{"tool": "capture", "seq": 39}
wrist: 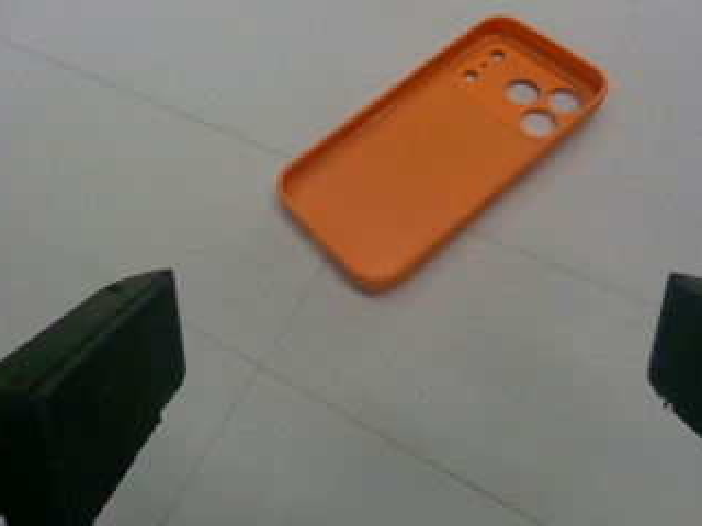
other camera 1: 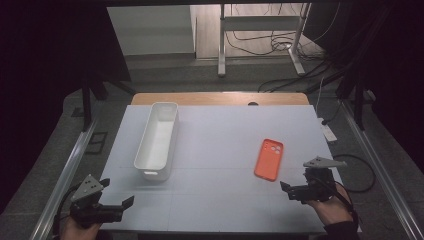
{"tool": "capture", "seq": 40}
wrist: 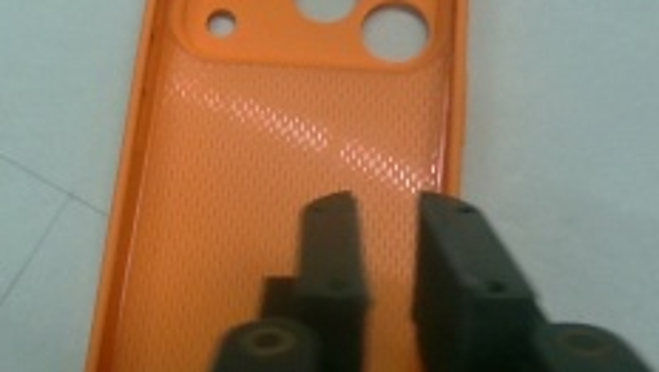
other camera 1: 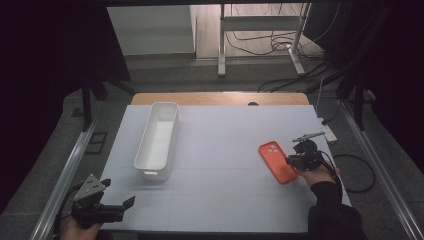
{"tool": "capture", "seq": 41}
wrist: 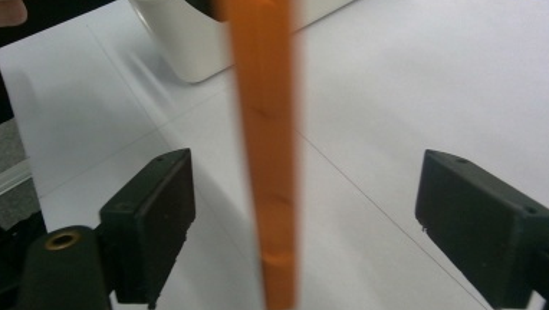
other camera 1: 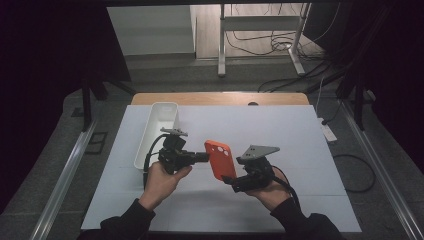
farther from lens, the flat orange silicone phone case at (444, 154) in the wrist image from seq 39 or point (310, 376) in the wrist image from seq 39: flat orange silicone phone case at (444, 154) in the wrist image from seq 39
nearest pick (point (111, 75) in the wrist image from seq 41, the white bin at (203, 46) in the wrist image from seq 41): white bin at (203, 46) in the wrist image from seq 41
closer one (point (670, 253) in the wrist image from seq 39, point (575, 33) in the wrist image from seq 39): point (670, 253) in the wrist image from seq 39
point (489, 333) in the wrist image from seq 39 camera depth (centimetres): 18.7
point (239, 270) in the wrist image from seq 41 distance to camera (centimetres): 20.2
